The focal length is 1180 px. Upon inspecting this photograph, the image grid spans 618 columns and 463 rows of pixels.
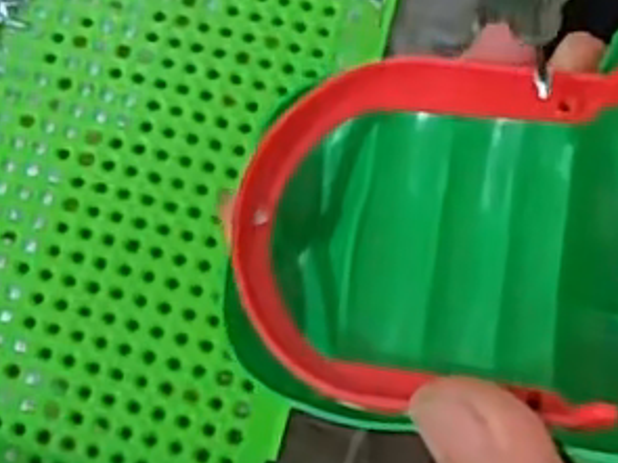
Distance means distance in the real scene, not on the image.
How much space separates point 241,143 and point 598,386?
12.4 centimetres

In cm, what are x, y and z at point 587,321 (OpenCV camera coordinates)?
(6.2, 2.0, 27.1)

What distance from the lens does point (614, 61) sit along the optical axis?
24.6 cm

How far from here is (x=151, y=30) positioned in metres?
0.35

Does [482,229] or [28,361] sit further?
[28,361]

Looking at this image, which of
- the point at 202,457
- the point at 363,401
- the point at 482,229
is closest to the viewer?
the point at 363,401

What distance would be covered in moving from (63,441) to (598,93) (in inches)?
6.54

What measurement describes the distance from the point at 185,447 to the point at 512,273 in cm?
10.9

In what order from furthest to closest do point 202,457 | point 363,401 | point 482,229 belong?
point 202,457, point 482,229, point 363,401

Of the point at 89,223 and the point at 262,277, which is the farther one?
the point at 89,223

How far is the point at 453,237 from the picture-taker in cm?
25.9

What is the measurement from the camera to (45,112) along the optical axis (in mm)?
343

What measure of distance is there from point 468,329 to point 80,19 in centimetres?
16.6

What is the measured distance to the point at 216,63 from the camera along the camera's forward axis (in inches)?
13.66

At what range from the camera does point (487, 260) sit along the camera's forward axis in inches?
10.08

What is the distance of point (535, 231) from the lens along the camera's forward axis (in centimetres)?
25.6

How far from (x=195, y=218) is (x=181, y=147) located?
2.2 cm

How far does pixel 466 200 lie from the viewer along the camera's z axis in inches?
10.27

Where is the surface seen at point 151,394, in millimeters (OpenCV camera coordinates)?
(-43, 44, 321)

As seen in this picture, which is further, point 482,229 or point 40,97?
point 40,97

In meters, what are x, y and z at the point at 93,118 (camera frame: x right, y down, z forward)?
(-0.063, -0.033, 0.342)

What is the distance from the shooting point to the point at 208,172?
338 millimetres

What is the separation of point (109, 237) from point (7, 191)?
34 mm
